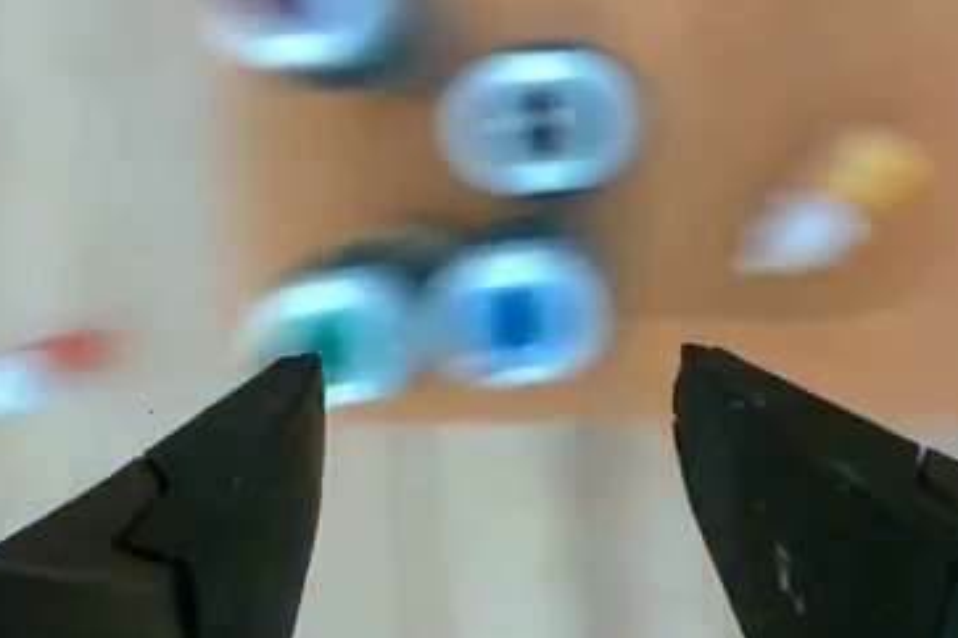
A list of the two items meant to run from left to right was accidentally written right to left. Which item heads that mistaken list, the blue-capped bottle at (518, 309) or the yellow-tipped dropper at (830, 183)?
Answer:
The yellow-tipped dropper.
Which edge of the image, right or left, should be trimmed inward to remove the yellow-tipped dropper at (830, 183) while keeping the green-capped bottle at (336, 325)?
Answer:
Right.
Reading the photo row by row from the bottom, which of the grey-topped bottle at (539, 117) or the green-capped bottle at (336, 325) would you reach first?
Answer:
The green-capped bottle.
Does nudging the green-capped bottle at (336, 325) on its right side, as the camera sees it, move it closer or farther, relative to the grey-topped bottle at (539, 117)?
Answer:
Farther.
